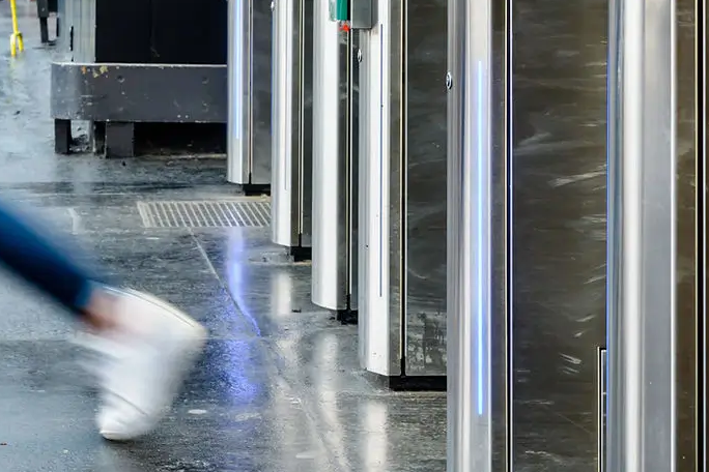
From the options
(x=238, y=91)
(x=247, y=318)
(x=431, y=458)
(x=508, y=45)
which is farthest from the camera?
(x=238, y=91)

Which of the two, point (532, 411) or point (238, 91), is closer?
point (532, 411)

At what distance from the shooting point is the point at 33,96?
1746 centimetres

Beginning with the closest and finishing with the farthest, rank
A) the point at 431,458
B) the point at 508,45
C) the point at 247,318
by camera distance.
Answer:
the point at 508,45 → the point at 431,458 → the point at 247,318

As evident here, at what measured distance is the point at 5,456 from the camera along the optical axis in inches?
222

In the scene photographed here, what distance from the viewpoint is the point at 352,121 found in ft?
25.5

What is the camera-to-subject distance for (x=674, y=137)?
3115 mm

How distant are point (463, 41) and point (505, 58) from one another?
12 cm

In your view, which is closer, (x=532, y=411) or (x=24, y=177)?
(x=532, y=411)

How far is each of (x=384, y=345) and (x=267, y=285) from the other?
2043 millimetres

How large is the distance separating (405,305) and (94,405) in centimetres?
78

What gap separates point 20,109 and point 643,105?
1338 cm

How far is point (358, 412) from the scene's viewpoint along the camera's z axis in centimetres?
629

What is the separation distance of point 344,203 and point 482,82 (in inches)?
113

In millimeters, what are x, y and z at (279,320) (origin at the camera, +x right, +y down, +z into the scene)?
(-205, 230, 7845)

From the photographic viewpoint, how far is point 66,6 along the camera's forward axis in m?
16.1

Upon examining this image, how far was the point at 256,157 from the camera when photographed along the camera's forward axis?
11509 mm

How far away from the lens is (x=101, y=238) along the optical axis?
32.3 feet

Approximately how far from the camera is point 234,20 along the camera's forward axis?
440 inches

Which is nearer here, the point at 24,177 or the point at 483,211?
the point at 483,211

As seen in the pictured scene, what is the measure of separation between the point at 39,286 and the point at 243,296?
2.89 meters

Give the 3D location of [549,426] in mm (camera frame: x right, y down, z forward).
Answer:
(339, 332, 4993)

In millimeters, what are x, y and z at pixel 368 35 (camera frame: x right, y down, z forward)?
(32, -465, 6670)
